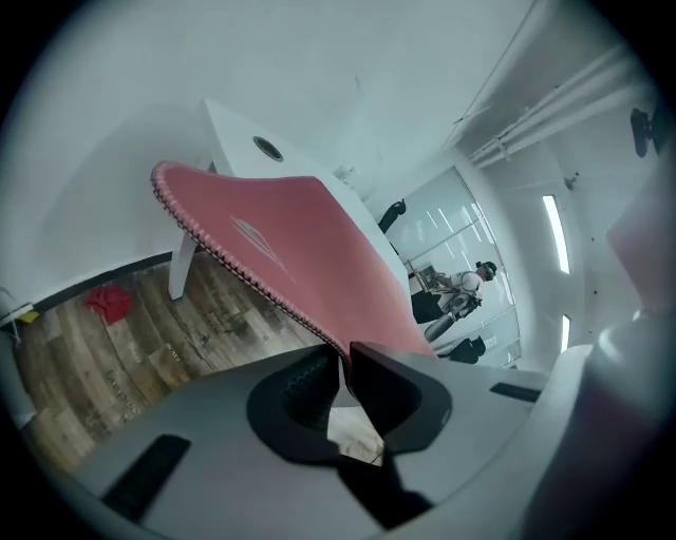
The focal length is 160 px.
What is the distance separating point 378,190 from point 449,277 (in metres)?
1.62

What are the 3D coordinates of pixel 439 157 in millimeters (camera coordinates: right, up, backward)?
(1845, 1993, -2275)

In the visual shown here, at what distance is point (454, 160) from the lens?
86.79 inches

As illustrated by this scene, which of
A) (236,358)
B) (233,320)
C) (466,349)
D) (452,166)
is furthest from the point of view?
(452,166)

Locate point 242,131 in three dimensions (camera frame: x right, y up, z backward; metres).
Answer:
(-0.162, 0.228, -0.194)

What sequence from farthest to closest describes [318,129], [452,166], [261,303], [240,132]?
[452,166], [261,303], [318,129], [240,132]

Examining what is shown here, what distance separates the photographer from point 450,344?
3039mm

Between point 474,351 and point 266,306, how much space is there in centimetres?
255.1

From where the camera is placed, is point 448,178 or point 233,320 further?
point 448,178

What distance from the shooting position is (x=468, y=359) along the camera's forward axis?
164.2 cm

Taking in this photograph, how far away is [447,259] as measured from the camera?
2.80m

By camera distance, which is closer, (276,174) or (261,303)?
(276,174)

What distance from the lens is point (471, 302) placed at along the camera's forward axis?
135.6cm

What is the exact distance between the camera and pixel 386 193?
2.75 meters

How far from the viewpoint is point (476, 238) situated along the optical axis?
2.48 m

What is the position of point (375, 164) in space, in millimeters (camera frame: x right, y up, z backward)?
(318, 889, -1218)

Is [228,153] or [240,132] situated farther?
[240,132]

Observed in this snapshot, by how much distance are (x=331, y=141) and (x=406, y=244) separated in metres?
2.71

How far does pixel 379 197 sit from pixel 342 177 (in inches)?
81.02

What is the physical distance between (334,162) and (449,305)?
1.74m

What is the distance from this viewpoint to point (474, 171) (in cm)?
212.9

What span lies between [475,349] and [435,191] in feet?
8.76

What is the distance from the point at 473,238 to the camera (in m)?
2.51
